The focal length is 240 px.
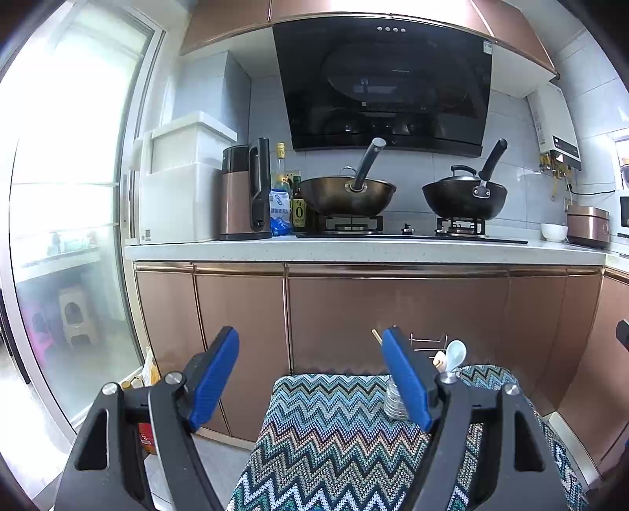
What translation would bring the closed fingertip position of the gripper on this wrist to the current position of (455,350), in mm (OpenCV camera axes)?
(279, 132, 256)

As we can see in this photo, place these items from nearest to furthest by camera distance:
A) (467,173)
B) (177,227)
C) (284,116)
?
(177,227), (467,173), (284,116)

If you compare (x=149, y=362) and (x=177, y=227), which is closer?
(x=177, y=227)

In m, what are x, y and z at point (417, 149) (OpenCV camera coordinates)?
(0.485, -0.526, 0.935)

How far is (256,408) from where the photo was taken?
0.66 metres

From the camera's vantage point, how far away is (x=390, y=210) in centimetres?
104.6

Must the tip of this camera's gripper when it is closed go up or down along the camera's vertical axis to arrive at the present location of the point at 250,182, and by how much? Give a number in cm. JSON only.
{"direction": "up", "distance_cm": 24.7}

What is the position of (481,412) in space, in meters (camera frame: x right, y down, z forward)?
(0.061, 0.053, 0.058)

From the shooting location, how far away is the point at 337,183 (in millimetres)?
659

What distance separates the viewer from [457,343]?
38.8 centimetres

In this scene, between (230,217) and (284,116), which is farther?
(284,116)

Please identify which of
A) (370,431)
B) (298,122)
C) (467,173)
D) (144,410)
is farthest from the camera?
(298,122)

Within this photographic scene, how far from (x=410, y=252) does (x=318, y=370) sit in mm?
377

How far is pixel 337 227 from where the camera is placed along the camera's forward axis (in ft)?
2.78

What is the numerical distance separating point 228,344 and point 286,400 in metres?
0.45

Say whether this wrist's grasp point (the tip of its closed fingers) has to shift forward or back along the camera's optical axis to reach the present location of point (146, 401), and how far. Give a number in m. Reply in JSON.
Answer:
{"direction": "back", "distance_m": 0.068}

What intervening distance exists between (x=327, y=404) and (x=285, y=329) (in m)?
0.21

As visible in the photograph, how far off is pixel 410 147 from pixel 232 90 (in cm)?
84.2

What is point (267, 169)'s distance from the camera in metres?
0.56

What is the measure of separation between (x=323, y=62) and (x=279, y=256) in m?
0.75

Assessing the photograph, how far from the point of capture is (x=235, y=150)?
57.9 cm

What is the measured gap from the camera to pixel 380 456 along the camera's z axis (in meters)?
0.31

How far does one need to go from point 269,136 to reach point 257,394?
43.98 inches

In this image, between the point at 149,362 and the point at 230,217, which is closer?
the point at 230,217

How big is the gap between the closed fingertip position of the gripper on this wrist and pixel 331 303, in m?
0.43

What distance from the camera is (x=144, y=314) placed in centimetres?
67.1

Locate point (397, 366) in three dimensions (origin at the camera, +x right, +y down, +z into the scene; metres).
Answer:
(0.038, 0.044, 0.094)
